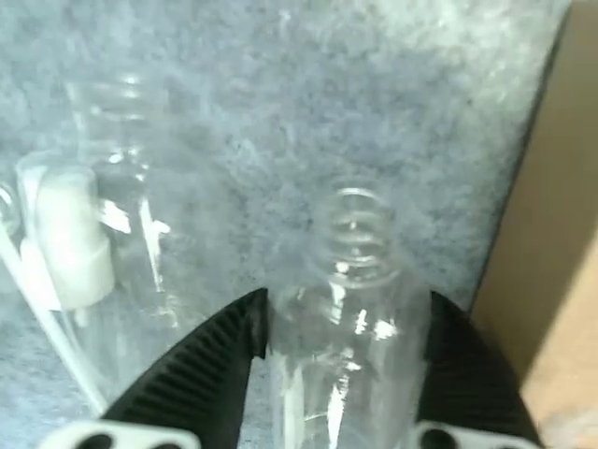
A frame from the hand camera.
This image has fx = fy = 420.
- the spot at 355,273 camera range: 5 inches.
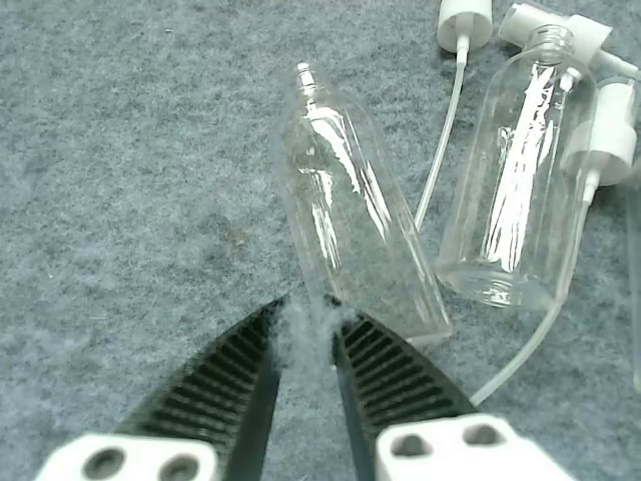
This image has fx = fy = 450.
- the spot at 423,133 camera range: 8 inches.
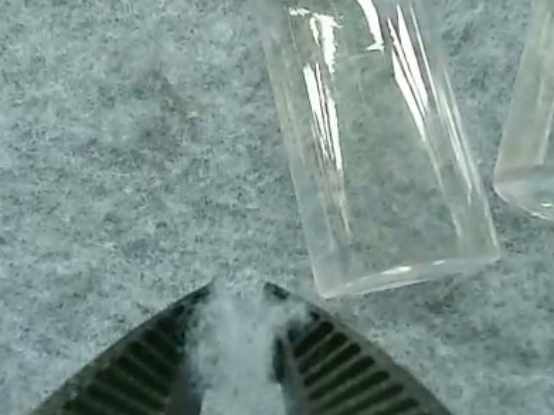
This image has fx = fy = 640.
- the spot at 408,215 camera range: 7 inches.
